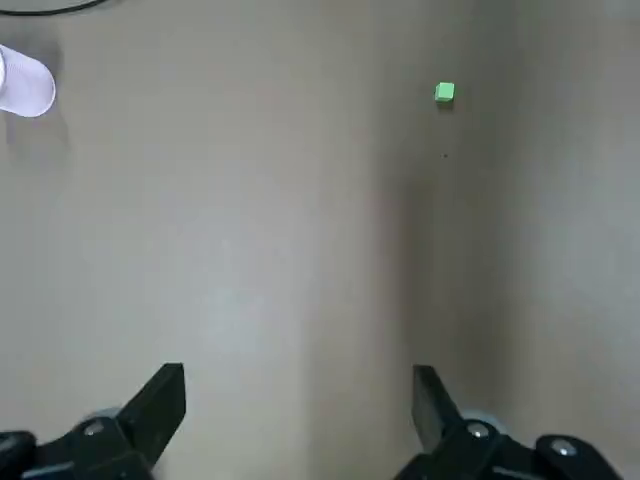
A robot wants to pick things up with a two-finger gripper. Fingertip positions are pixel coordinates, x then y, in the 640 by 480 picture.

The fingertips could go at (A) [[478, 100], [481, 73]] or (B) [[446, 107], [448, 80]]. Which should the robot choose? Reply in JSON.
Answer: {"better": "B", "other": "misses"}

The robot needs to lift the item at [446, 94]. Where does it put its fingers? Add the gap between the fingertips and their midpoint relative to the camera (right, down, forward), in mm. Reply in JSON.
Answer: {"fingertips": [[426, 94], [457, 94]], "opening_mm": 44, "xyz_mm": [172, -216, 549]}

